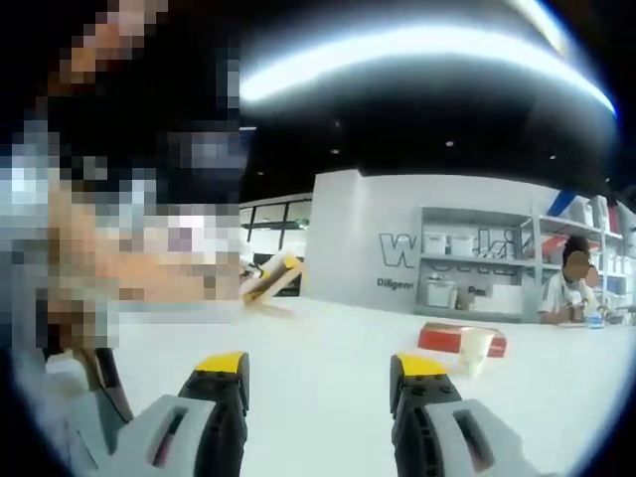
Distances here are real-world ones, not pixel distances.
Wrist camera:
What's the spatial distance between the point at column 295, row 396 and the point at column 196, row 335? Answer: 24.8 centimeters
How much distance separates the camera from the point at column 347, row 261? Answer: 309.3 centimeters
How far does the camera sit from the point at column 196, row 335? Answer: 34.1 centimeters
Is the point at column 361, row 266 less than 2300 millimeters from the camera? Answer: no
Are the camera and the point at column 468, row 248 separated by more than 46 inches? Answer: yes
